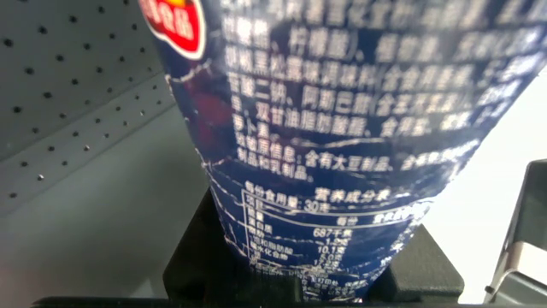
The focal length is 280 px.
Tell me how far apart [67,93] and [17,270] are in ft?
0.526

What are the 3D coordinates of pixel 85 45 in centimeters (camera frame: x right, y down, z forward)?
(-17.0, -10.1, 25.1)

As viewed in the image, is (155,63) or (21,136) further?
(155,63)

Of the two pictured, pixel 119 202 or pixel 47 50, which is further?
pixel 119 202

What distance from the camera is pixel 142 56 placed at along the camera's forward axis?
0.298 metres

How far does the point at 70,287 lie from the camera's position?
235mm

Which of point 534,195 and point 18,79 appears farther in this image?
point 534,195

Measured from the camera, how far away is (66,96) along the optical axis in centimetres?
25.6

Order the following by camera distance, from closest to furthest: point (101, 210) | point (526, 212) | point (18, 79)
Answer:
point (18, 79) → point (101, 210) → point (526, 212)

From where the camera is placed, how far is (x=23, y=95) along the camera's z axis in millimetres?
229

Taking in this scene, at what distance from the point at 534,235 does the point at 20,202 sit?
0.554 metres

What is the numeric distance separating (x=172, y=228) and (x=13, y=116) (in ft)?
0.534

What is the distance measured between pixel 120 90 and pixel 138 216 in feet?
0.445

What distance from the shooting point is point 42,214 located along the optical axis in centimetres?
26.8

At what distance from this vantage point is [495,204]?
0.353 meters

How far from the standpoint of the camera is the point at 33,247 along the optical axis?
0.250 meters

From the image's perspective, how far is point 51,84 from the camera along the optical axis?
0.791ft

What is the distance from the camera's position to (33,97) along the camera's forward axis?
236 millimetres

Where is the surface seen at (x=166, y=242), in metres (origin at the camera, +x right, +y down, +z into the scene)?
(-0.102, 0.081, 0.265)

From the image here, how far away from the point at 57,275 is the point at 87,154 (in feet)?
0.408

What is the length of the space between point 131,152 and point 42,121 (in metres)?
0.089

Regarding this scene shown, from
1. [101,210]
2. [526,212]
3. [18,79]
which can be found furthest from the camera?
[526,212]

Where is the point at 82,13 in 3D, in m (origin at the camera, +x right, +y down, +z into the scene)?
(-0.160, -0.121, 0.232)
